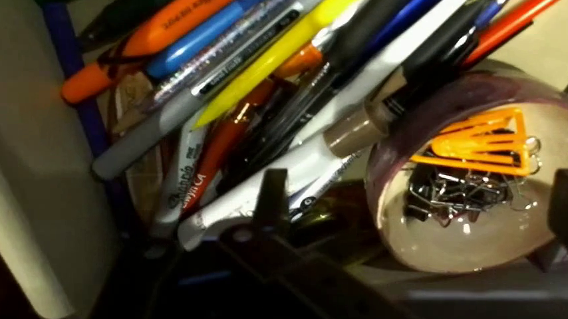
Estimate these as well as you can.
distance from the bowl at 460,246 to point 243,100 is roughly 0.134 meters
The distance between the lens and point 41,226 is 0.166 meters.
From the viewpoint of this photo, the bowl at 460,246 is 0.248 meters away.
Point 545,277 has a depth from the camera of 0.262 meters.
